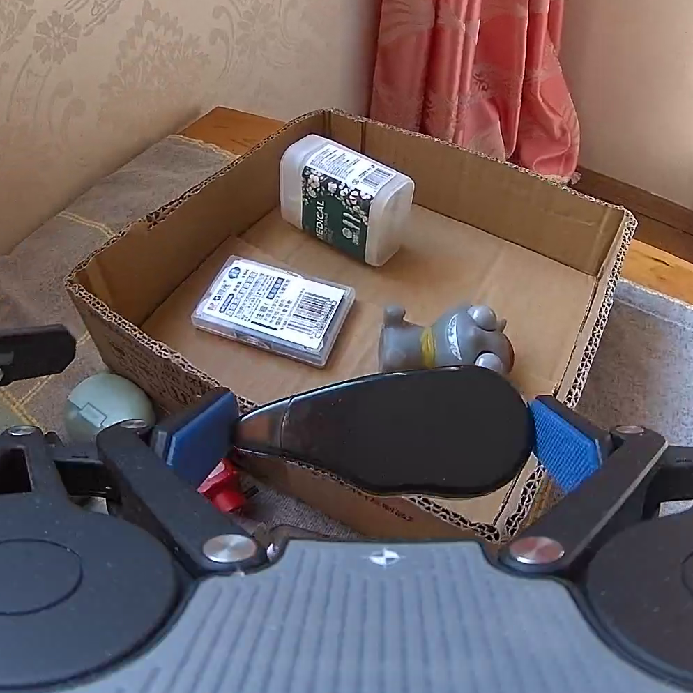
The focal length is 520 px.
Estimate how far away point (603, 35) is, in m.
1.137
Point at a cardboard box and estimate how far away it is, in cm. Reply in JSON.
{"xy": [500, 235], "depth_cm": 38.7}
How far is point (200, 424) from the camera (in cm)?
10.8
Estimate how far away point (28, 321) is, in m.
0.308
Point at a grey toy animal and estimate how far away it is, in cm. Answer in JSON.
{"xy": [469, 333], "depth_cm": 25.5}
